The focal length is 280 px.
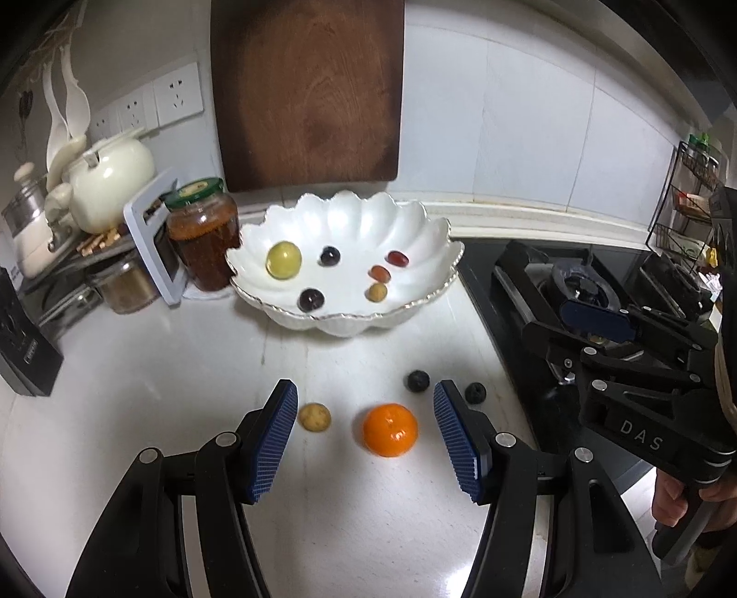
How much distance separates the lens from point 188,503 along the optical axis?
172 millimetres

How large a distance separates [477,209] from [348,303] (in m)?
0.321

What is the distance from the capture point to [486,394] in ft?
0.844

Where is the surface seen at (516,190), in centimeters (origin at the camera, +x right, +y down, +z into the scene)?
(29.5, -23.8, 46.0)

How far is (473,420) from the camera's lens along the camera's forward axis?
0.283 feet

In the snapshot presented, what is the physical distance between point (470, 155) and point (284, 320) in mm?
408

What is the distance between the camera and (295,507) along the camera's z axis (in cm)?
18.5

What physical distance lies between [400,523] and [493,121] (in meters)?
0.556

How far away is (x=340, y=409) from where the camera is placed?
0.823 feet

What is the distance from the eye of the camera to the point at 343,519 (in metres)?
0.179

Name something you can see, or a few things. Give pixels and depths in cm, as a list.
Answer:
- bowl (441, 257): 34.9 cm
- counter (137, 376): 26.2 cm
- orange (390, 429): 20.4 cm

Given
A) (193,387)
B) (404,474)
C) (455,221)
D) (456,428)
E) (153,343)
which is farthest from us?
(455,221)

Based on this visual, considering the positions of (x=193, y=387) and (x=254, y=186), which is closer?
(x=193, y=387)

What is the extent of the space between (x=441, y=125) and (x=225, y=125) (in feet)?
1.093

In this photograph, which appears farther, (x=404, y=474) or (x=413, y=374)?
(x=413, y=374)

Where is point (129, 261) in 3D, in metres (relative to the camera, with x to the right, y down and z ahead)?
(-0.327, -0.070, 0.287)

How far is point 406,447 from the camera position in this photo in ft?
0.673

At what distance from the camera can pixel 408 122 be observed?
1.199 ft
